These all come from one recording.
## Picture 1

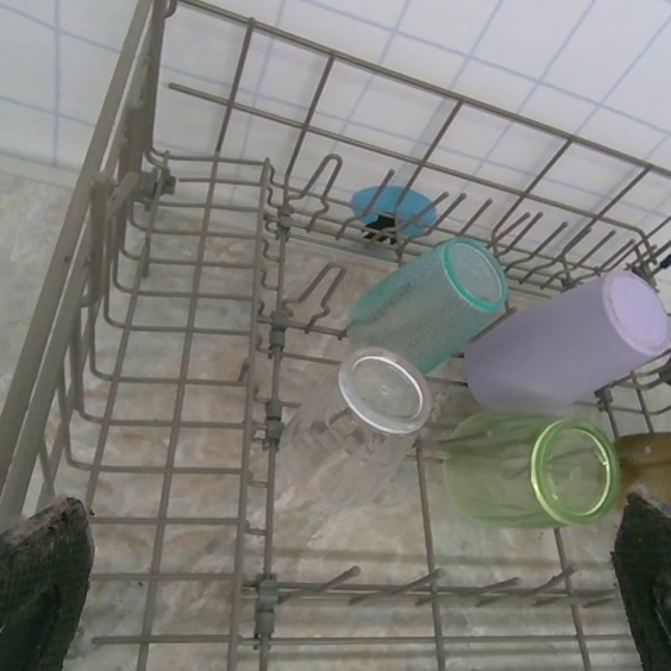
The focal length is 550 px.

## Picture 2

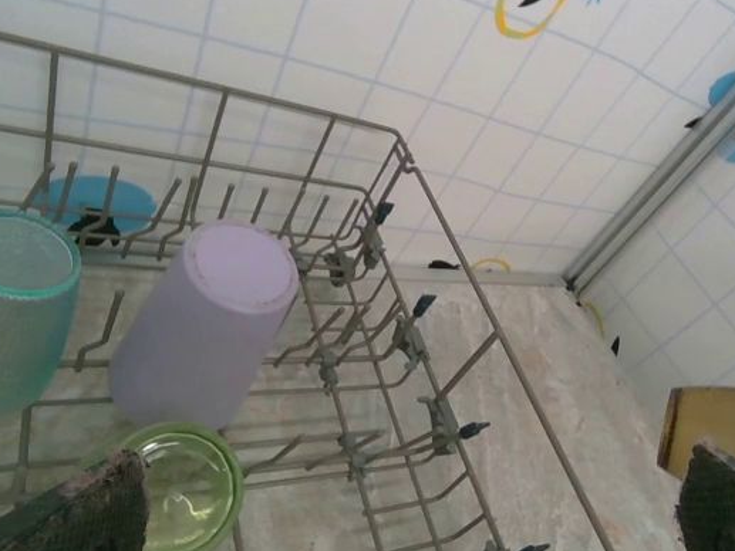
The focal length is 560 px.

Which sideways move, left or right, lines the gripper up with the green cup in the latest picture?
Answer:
Left.
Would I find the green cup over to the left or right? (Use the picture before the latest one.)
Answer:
Right.
